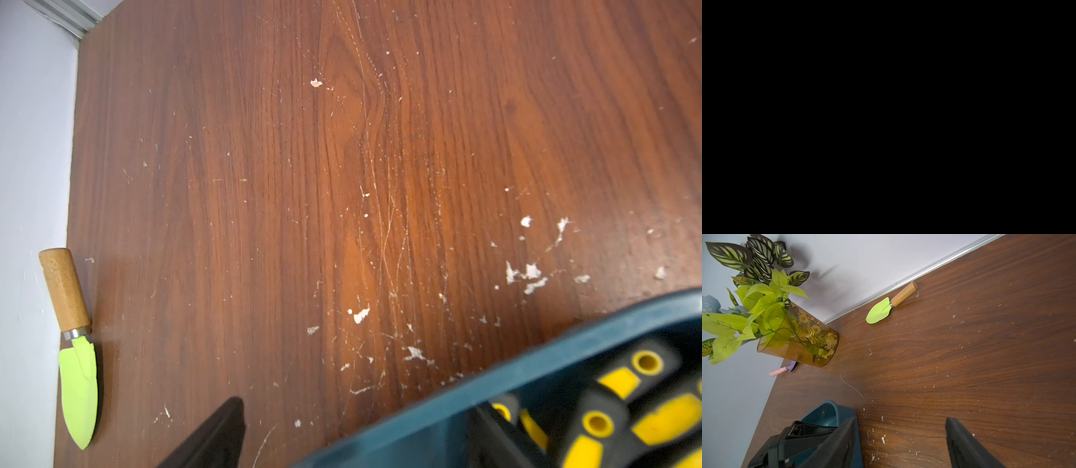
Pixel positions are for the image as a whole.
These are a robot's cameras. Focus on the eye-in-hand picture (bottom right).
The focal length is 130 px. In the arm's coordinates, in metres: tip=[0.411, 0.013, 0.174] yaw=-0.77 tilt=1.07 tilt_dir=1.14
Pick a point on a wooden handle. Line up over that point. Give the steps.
Wooden handle: pixel (904, 294)
Where the gripper would land: (944, 429)
Error right in the picture ≈ -0.044 m
Error up in the picture ≈ 0.295 m
Picture right, in the arm's axes = (cos(yaw), sin(yaw)) = (cos(-0.77), sin(-0.77)) = (0.718, -0.696)
Picture up, in the arm's axes = (-sin(yaw), cos(yaw)) = (0.696, 0.718)
Move = error right × picture right + error up × picture up = -0.044 × (0.718, -0.696) + 0.295 × (0.696, 0.718) = (0.174, 0.242) m
Goal = tip + move = (0.411, 0.013) + (0.174, 0.242) = (0.585, 0.255) m
Distance to move = √(0.174² + 0.242²) = 0.298 m
Already lined up (within 0.02 m)? 0.298 ≥ 0.02, so no
